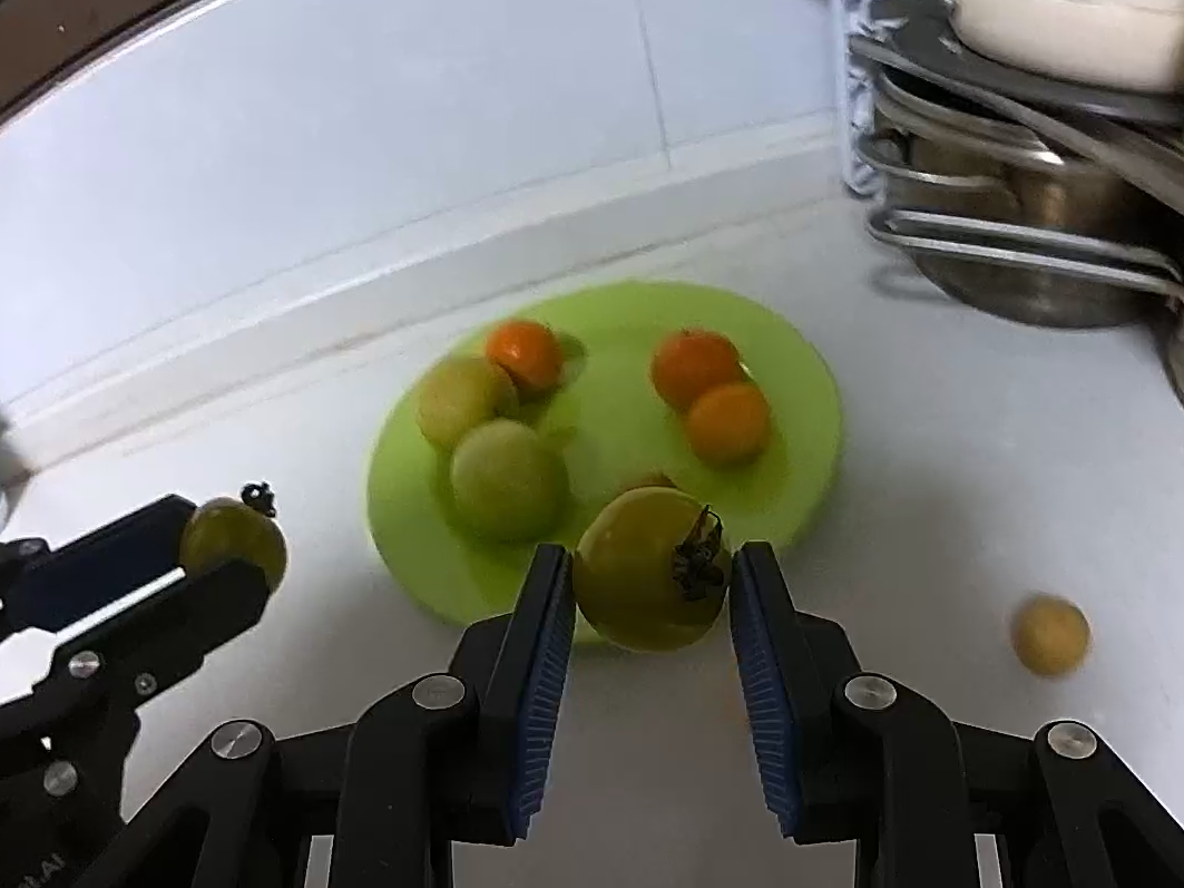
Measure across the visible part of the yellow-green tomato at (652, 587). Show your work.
Real span ~ 3.0 cm
Endpoints: (652, 486), (652, 652)
Span in the image = 652 - 486 = 166 px
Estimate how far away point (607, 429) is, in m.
0.33
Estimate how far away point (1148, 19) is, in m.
0.22
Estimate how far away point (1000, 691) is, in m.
0.20
